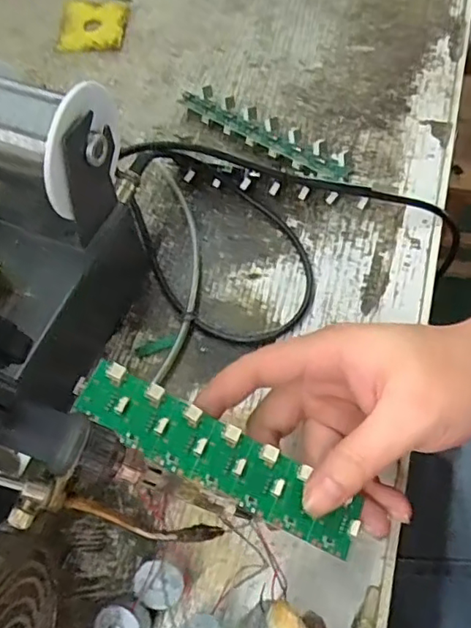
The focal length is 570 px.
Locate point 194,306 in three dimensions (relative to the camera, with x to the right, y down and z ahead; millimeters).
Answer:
(-25, -5, 354)

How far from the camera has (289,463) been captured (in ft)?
0.86

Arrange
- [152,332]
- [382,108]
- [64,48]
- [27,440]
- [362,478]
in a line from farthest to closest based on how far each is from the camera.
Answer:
1. [64,48]
2. [382,108]
3. [152,332]
4. [362,478]
5. [27,440]

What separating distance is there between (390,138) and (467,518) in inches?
11.14

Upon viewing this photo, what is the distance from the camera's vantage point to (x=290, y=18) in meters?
0.47

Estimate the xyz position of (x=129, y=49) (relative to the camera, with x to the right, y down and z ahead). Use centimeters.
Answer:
(-8.7, -21.8, 47.0)

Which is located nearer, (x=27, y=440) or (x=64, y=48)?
(x=27, y=440)

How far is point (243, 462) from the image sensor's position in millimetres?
255

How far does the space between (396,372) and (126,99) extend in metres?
0.31

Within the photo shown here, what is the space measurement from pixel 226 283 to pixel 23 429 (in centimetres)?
20.1

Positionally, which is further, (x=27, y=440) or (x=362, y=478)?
(x=362, y=478)

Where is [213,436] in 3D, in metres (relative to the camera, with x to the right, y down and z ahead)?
(-0.010, 0.056, 0.258)

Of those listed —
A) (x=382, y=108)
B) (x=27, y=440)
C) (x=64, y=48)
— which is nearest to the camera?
(x=27, y=440)

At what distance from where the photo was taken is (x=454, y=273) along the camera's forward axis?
3.440ft

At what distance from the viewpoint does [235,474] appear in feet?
0.83

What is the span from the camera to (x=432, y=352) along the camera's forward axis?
253 mm

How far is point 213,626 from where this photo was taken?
0.870ft

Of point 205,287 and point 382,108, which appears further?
point 382,108

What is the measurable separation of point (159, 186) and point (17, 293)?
0.503ft

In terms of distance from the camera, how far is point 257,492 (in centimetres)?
25.2

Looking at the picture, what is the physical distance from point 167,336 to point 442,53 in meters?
0.31

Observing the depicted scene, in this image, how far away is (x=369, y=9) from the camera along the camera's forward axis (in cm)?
48.1

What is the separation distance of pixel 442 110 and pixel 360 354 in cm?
25.3
